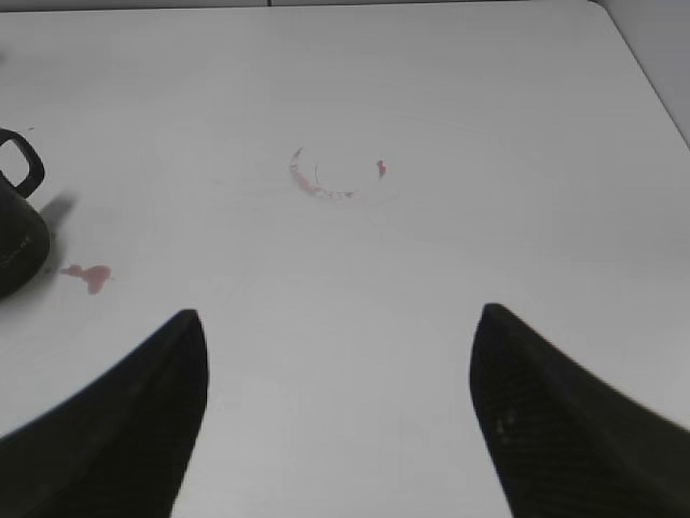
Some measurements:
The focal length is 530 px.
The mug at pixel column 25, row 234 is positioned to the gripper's left.
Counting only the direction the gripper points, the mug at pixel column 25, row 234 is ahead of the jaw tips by twenty-five centimetres.
